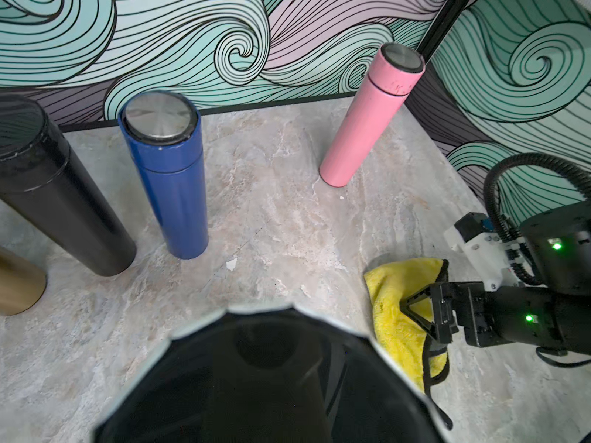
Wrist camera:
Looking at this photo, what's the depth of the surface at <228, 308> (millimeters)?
350 mm
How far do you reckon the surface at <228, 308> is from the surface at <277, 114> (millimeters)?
407 mm
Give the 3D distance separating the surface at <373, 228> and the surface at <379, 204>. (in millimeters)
58 mm
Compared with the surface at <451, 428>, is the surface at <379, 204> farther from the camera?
yes
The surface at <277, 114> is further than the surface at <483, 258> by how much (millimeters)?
233 mm
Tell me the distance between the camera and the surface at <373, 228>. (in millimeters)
487 mm
